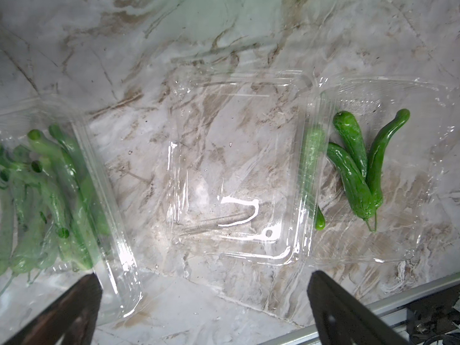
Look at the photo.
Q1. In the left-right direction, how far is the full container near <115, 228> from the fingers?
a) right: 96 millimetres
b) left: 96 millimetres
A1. b) left: 96 millimetres

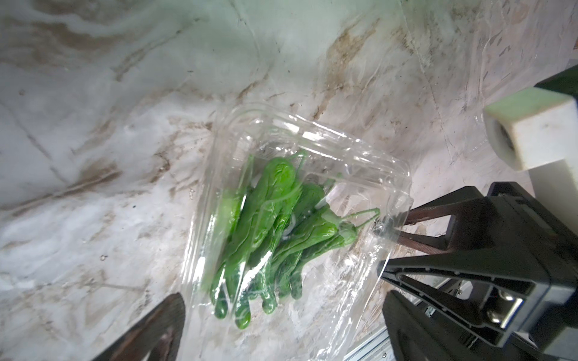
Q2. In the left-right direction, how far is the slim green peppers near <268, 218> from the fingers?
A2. Left: 11 millimetres

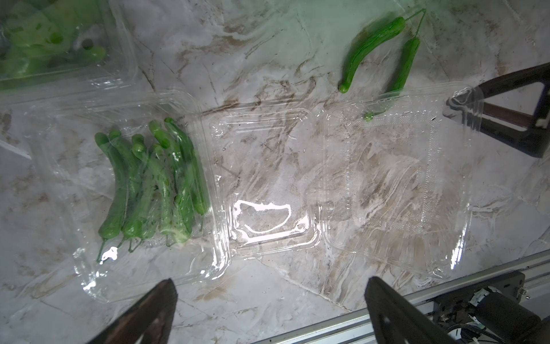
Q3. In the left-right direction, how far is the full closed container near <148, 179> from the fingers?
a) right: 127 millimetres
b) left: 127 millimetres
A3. b) left: 127 millimetres

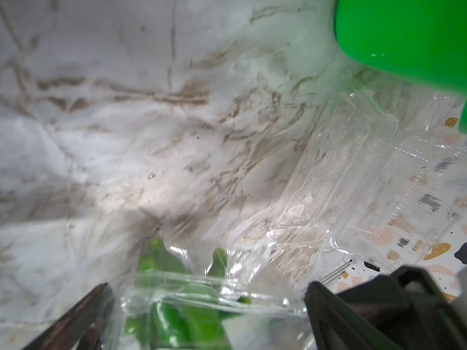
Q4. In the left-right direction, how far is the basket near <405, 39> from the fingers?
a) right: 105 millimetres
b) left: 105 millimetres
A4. a) right: 105 millimetres

